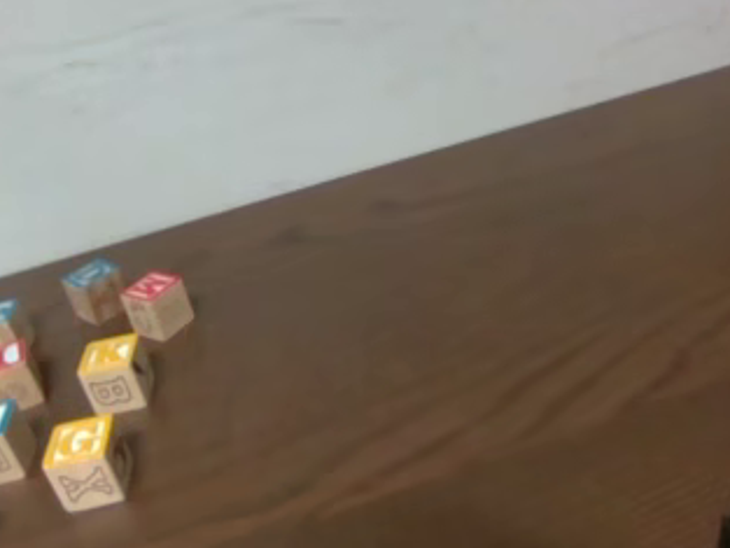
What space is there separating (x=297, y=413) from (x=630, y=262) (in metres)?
0.217

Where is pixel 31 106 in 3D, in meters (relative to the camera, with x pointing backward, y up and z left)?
(-0.543, 0.123, 0.244)

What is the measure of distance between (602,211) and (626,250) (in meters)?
0.055

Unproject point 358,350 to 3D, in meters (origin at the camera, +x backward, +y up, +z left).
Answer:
(-0.421, -0.043, 0.004)

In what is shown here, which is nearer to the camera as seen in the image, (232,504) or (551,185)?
(232,504)

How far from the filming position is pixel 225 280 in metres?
0.519

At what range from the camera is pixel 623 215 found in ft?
1.641

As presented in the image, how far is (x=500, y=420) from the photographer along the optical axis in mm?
354

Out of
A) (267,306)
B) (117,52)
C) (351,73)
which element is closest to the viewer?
(267,306)

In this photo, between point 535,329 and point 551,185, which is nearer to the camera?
point 535,329

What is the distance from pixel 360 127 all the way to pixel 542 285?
0.243 m

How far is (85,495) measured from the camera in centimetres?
34.4

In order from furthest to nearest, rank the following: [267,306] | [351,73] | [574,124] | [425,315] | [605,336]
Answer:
1. [574,124]
2. [351,73]
3. [267,306]
4. [425,315]
5. [605,336]

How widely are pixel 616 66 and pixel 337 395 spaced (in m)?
0.433

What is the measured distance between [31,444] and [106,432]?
68 millimetres

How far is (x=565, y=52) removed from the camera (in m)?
0.647

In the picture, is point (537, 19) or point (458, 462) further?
point (537, 19)

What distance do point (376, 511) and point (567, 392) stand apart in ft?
0.361

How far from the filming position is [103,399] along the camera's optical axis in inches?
15.78

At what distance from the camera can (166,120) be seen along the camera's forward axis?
1.893ft

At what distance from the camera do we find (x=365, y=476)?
1.109 feet

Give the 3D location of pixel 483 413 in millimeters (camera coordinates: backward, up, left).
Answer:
(-360, -66, -56)

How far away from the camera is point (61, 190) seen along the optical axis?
1.892 feet
